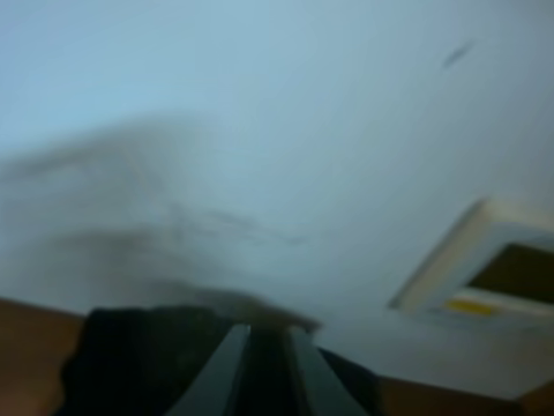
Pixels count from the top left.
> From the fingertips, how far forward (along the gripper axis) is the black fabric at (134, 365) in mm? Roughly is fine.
107
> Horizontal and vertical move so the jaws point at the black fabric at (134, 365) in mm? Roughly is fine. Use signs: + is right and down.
(-87, 125)
